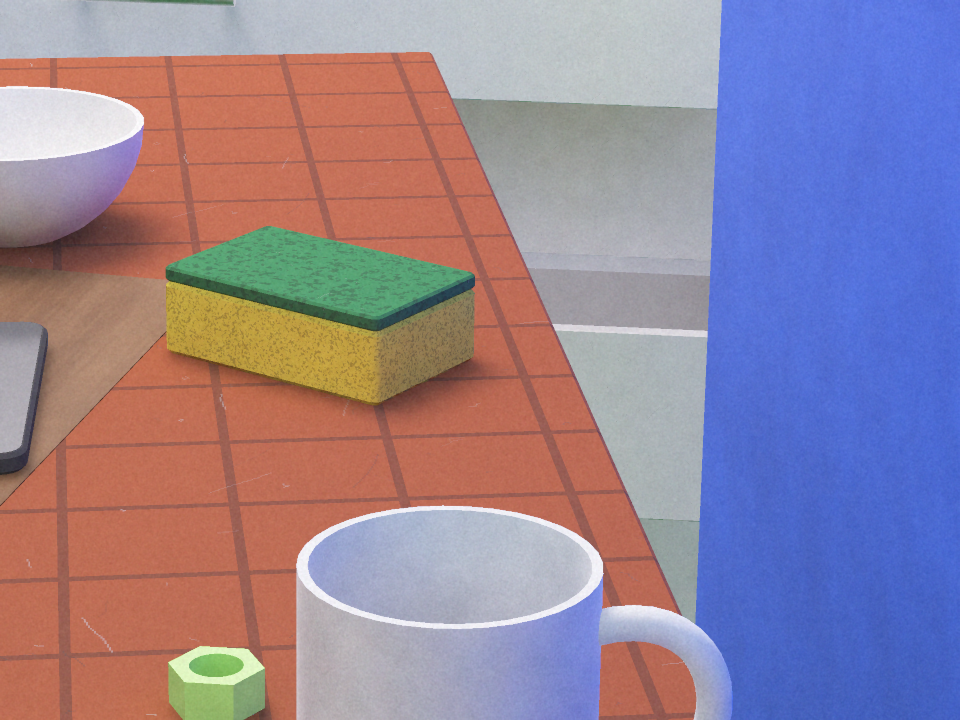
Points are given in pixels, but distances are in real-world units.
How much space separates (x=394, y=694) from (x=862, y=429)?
644mm

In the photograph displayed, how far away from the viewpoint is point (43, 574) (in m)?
1.086

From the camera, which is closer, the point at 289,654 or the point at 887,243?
the point at 289,654

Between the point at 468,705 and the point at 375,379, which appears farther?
the point at 375,379

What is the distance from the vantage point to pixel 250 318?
4.131 ft

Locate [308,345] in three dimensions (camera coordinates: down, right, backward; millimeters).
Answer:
(-6, -65, -1246)

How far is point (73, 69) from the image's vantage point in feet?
5.553

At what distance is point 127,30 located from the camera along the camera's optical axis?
7.352 ft

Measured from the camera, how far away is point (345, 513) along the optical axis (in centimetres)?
113.9

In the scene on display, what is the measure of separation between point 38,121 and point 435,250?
19.7 cm

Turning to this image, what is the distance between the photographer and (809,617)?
5.224 feet

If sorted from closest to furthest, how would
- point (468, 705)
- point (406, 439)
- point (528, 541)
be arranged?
point (468, 705), point (528, 541), point (406, 439)

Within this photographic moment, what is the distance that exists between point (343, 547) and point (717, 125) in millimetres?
898

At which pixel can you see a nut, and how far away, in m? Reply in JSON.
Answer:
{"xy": [216, 684], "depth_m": 0.978}

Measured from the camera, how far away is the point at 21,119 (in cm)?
147.3

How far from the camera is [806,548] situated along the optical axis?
1.595 metres

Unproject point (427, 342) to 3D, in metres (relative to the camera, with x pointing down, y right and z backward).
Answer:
(-0.007, -0.020, -1.256)

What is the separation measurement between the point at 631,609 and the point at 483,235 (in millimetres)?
564
